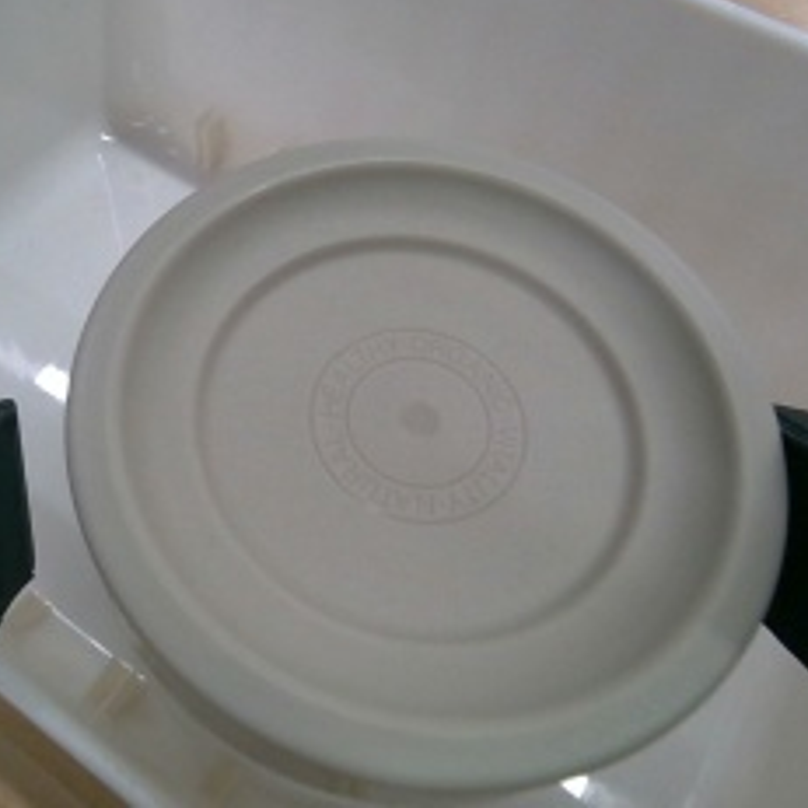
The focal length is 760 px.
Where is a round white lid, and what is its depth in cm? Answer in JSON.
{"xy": [424, 449], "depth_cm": 8.7}
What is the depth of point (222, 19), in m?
0.191
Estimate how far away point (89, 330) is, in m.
0.086
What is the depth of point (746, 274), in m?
0.149
